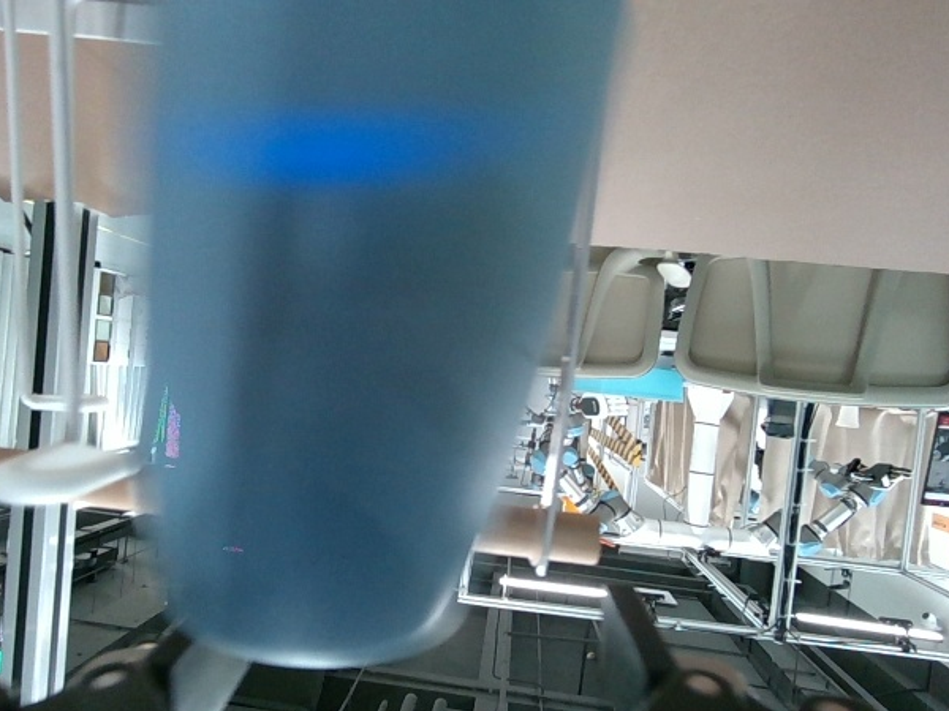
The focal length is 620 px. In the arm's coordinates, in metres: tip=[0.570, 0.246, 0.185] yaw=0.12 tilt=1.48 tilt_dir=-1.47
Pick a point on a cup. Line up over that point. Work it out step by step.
Cup: at (367, 348)
Going straight down, the gripper lands: above the image
Gap right in the image: about -0.011 m
Gap up in the image: about 0.077 m (as if seen from straight overhead; perspective puts the point's pixel below the landing spot)
Image right, in the arm's axes = (cos(yaw), sin(yaw)) = (cos(0.12), sin(0.12)) = (0.993, 0.120)
Image up, in the arm's axes = (-sin(yaw), cos(yaw)) = (-0.120, 0.993)
Move = gap right * image right + gap up * image up = -0.011 * (0.993, 0.120) + 0.077 * (-0.120, 0.993) = (-0.020, 0.075) m
Target = tip + move = (0.570, 0.246) + (-0.020, 0.075) = (0.550, 0.321) m
Distance to move = sqrt((-0.020)^2 + 0.075^2) = 0.078 m
Lined up to begin with (within 0.02 m)? 0.078 >= 0.02, so no
